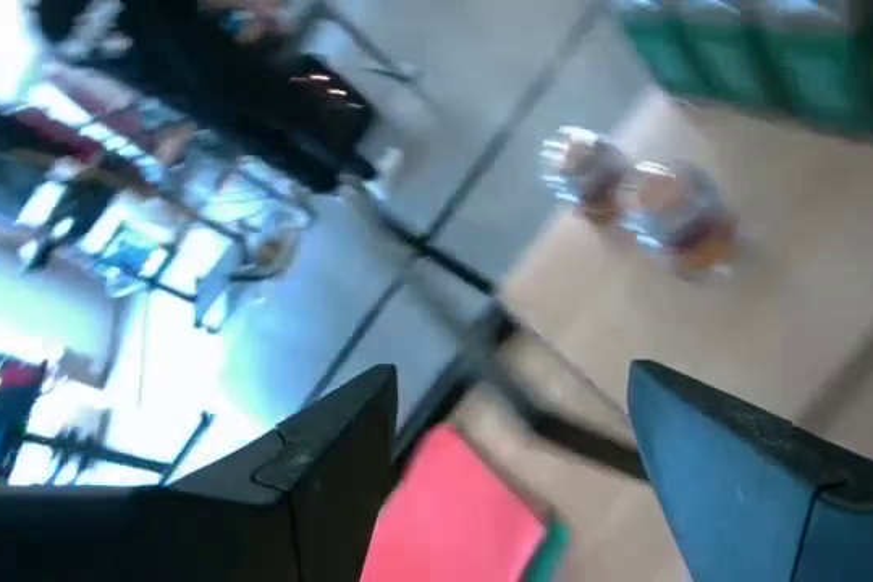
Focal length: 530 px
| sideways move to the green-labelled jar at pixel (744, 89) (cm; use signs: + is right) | 14 |
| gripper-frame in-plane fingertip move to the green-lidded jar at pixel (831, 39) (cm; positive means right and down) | (13, -8) |
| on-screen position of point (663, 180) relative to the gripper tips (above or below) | above |
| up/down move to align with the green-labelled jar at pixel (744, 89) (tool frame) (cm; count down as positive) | -6 |
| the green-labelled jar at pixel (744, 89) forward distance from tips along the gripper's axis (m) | 0.19 |
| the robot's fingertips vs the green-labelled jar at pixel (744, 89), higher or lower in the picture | lower |
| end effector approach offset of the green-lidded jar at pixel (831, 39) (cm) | 13 |
